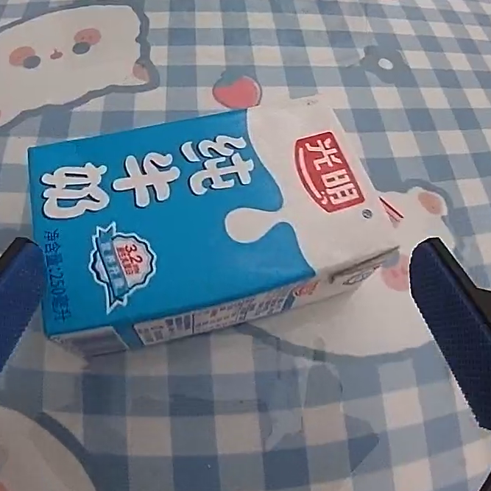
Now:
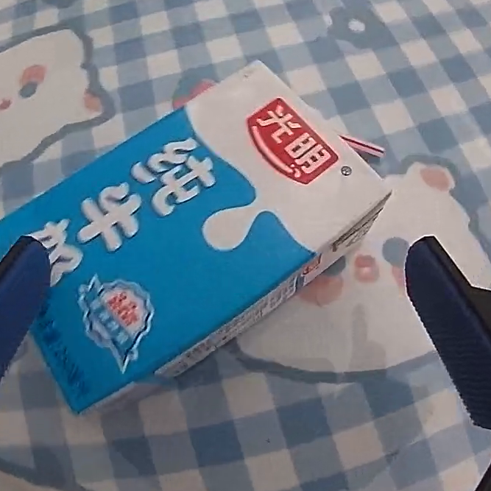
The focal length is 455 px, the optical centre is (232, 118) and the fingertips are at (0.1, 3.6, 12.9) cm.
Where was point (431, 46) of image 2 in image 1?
[446, 95]
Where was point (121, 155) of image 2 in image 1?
[173, 131]
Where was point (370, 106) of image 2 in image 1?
[385, 131]
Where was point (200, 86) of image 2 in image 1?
[241, 83]
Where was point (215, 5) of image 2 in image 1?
[265, 18]
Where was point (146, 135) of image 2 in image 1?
[202, 122]
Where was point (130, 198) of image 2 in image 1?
[170, 169]
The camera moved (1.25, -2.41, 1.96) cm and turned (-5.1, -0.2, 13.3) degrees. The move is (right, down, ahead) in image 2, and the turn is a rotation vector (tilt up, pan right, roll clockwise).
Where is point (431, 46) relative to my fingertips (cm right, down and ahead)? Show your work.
In image 1: (446, 95)
Lens distortion: large, but it has little effect on this depth
Corrected for the turn = (446, 95) rotated by (5.1, 0.2, -13.3) degrees = (435, 5)
Disparity in y = 5 - 46 = -41 px
Pixels from centre = 5 - 118 = -113 px
Depth = (focal length · move down - pixels from centre · move ahead) / disparity = (455 · (-2.41) - (-113) · 1.96) / (-41) = (-1096.55 - (-221.48)) / (-41) = -875.07 / (-41) = 21.3 cm
Right of the camera ≈ 10.1 cm
Down from the camera ≈ -3.7 cm
From the fingertips = (right, down, depth) - fingertips = (10.1, -3.7, 21.3) - (0.1, 3.6, 12.9) = (10.0, -7.3, 8.4) cm
Between the fingers? no
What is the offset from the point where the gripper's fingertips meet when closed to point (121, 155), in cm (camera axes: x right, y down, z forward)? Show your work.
In image 1: (173, 131)
Lens distortion: small
Corrected for the turn = (173, 131) rotated by (5.1, 0.2, -13.3) degrees = (174, 104)
Disparity in x = 174 - 121 = 53 px
Pixels from centre = 174 - 232 = -58 px
Depth = (focal length · move right - pixels from centre · move ahead) / disparity = (455 · 1.25 - (-58) · 1.96) / 53 = (568.75 - (-113.68)) / 53 = 682.43 / 53 = 12.9 cm
Right of the camera = (x - centre x) · depth / focal length = (121 - 232) · 12.9 / 455 = -3.1 cm
Down from the camera = (y - centre y) · depth / focal length = (155 - 118) · 12.9 / 455 = 1.0 cm
From the fingertips = (right, down, depth) - fingertips = (-3.1, 1.0, 12.9) - (0.1, 3.6, 12.9) = (-3.2, -2.6, 0.0) cm
Between the fingers? no
